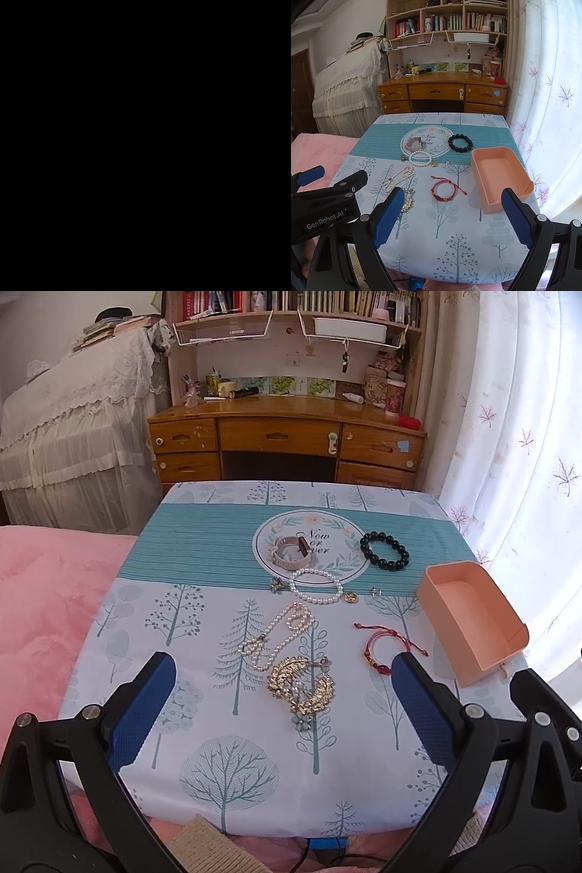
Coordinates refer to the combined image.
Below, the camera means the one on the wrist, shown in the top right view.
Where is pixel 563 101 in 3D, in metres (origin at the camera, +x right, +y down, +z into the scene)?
(0.371, -0.143, 0.264)

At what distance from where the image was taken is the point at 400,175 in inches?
15.44

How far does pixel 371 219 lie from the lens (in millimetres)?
69

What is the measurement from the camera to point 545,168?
38.6 centimetres

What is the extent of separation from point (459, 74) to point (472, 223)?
1305 mm

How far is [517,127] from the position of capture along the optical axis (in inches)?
29.53

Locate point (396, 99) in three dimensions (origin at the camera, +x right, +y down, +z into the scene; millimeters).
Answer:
(-400, -445, 1239)

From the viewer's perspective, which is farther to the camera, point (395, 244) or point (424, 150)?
point (424, 150)

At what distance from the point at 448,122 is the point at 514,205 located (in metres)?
0.54

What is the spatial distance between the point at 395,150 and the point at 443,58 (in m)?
1.38

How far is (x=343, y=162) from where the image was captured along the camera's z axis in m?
0.46

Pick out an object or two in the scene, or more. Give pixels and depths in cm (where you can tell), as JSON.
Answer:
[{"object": "red cord bracelet", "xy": [445, 190]}, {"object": "empty peach plastic tray", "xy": [500, 176], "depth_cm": 34.6}]

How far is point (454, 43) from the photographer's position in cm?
98.7

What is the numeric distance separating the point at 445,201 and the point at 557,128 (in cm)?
40.9

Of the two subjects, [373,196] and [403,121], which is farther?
[403,121]

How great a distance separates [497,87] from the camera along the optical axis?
0.92 m

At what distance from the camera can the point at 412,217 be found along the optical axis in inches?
11.25
